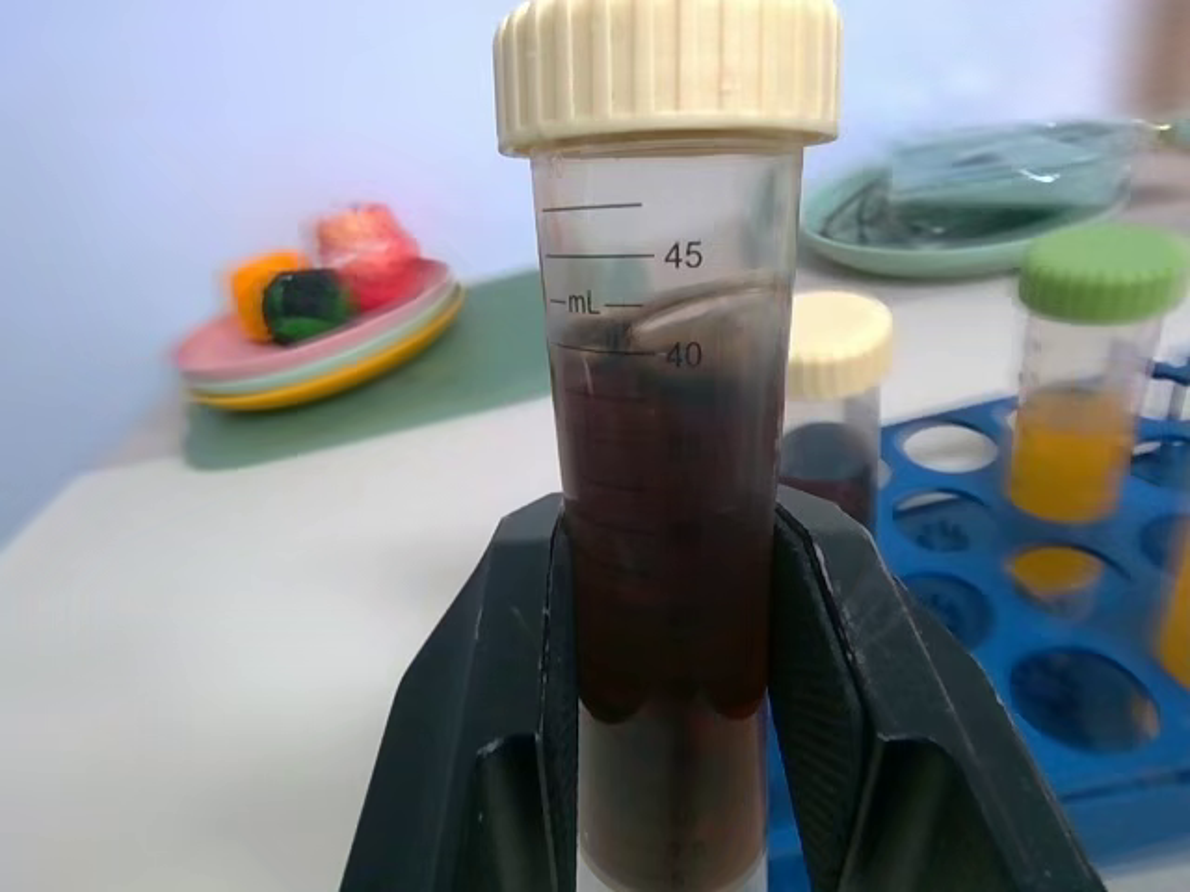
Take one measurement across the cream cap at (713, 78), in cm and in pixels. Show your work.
Actual size ≈ 3.1 cm
Edge pixels: (495, 78), (837, 78)
Size in the image = 837 - 495 = 342 px
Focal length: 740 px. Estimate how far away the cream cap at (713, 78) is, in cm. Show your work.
Distance = focal length × actual size / size in the image = 740 × 3.1 / 342 = 6.7 cm
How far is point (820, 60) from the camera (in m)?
0.06
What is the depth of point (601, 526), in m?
0.08
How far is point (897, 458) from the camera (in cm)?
23.7
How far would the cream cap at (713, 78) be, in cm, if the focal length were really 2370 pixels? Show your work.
Distance = focal length × actual size / size in the image = 2370 × 3.1 / 342 = 21.5 cm
